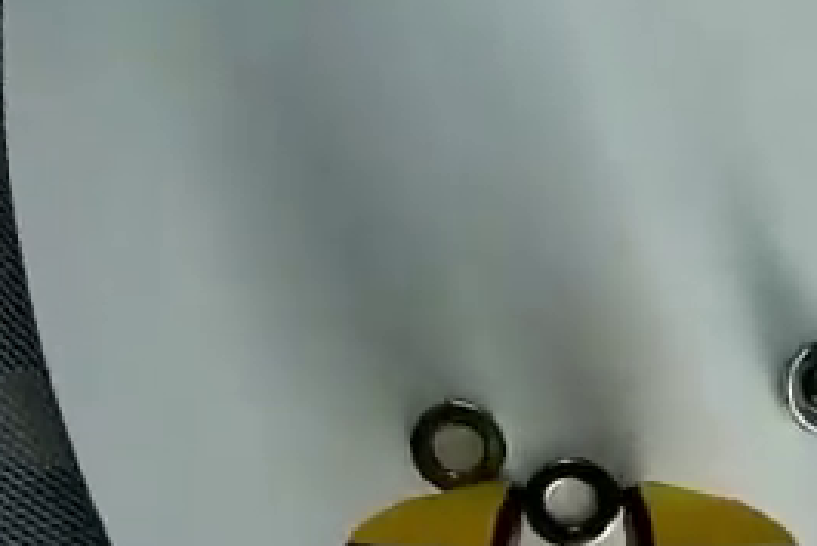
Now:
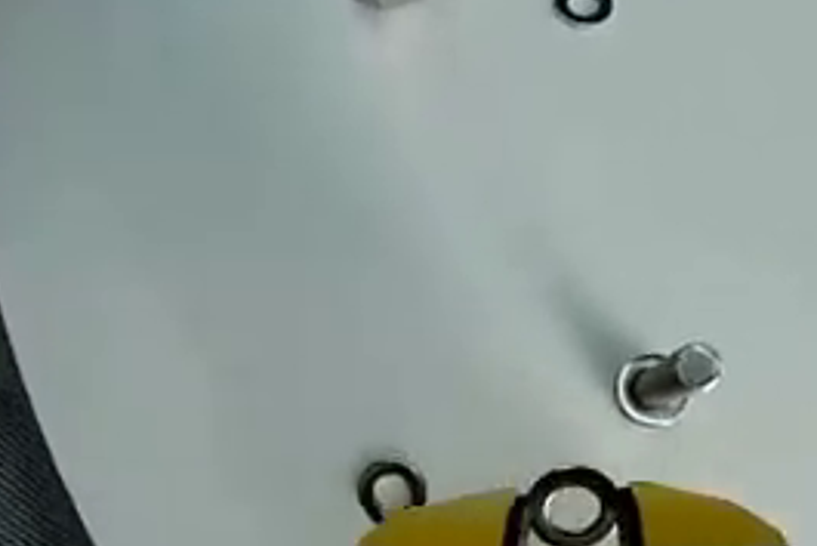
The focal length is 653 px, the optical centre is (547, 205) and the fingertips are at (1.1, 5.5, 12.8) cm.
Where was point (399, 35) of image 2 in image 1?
out of view
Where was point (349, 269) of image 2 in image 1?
[459, 137]
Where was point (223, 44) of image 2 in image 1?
out of view
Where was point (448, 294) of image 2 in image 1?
[590, 199]
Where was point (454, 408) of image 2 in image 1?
[563, 355]
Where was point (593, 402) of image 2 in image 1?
[752, 386]
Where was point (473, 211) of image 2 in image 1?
[645, 94]
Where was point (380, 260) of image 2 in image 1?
[505, 133]
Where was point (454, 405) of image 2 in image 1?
[564, 351]
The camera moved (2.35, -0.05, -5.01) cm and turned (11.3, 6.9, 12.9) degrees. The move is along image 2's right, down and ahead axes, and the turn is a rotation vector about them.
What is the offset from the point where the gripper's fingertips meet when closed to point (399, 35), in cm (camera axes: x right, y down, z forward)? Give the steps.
In image 1: out of view, so can't triangulate
Depth by eye: about 21.2 cm
Right of the camera: about -5.0 cm
Down from the camera: about -5.7 cm
Offset = (right, down, depth) - fingertips = (-5.0, -5.7, 21.2) - (1.1, 5.5, 12.8) = (-6.1, -11.2, 8.4) cm
Between the fingers? no
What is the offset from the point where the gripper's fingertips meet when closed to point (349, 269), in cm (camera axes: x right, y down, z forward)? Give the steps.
In image 1: (459, 137)
Lens distortion: too large to triangulate
Depth by eye: about 18.4 cm
Right of the camera: about -5.8 cm
Down from the camera: about 1.9 cm
Offset = (right, down, depth) - fingertips = (-5.8, 1.9, 18.4) - (1.1, 5.5, 12.8) = (-6.9, -3.6, 5.6) cm
Between the fingers? no
